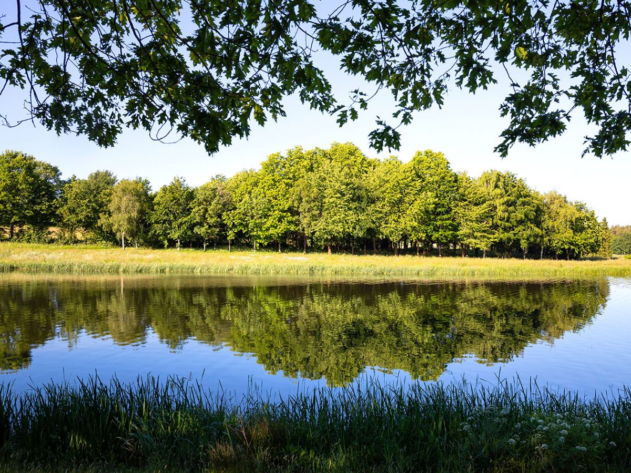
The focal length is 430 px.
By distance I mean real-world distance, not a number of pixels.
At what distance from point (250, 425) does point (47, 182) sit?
251 feet

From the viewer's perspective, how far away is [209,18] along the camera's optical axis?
5.93m

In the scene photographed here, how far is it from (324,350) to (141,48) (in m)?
9.52

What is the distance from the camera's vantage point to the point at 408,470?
472cm

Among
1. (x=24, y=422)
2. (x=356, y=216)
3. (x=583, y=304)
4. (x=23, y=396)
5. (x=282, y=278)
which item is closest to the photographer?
(x=24, y=422)

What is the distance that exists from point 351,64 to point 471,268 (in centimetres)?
3612

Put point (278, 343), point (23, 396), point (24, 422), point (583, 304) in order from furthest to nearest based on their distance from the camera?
point (583, 304) > point (278, 343) > point (23, 396) > point (24, 422)

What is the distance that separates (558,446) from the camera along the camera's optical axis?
457 cm

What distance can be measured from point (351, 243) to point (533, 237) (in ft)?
83.7

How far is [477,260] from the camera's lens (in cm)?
4702

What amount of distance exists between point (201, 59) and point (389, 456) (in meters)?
5.68

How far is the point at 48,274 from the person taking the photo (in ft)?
123

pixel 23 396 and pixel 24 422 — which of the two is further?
pixel 23 396

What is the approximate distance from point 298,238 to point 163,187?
22.0m

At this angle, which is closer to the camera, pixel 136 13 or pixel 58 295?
pixel 136 13

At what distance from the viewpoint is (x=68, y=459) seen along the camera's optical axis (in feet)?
16.9

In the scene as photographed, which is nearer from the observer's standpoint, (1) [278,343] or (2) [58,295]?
(1) [278,343]

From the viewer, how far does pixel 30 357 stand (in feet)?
40.2

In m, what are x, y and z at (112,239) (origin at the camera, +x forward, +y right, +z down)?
(67.30, -30.73, 0.46)

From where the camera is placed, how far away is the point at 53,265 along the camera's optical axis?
41.0 metres

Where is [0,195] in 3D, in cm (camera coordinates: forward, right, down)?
(6258, -4376, -574)

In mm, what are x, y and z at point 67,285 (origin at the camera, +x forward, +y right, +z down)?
(29796, -16544, 3276)

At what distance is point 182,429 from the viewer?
563cm
